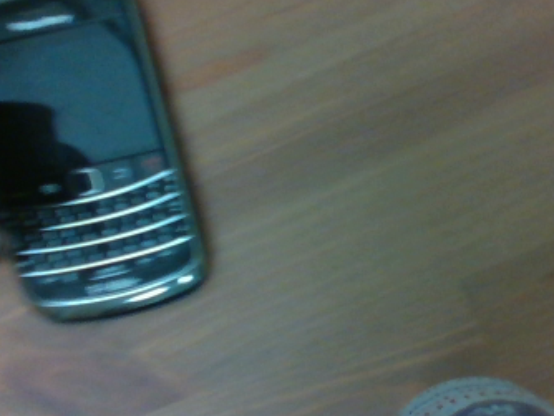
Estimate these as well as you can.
1. From the camera's point of view, is the surface at (480, 55) more than 0.48 m away? Return a boolean.
false
2. How far would I have to move to get from the surface at (208, 130) to the surface at (153, 317) in a straight line? Round it.
0.06 m
3. Depth estimate for the surface at (153, 317), please. Round it.
0.33 m
4. What's the distance between the surface at (87, 411) and the surface at (480, 55)? Round it.
0.17 m
5. Depth reading at the surface at (120, 355)? Round it.
0.33 m
